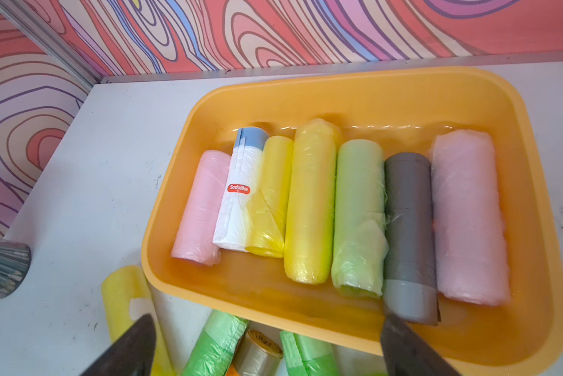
Q: The storage box near x=349, y=89: left or right of the hand? Tell me briefly.
A: I'm going with right.
Q: Report the distance the grey roll near x=409, y=232 lies ahead of the fingertips along the gripper's heading. [cm] Tell me briefly.
A: 12.8 centimetres in the pointing direction.
Q: Compute the lateral displacement of the grey roll near x=409, y=232 from the center of the fingertips. [cm] Tell me briefly.
A: Just about 12.8 centimetres to the right.
Q: In the direction the fingers point, how far is the storage box near x=349, y=89 ahead of the jaws? [cm] Tell me briefly.
A: About 24.9 centimetres, forward only.
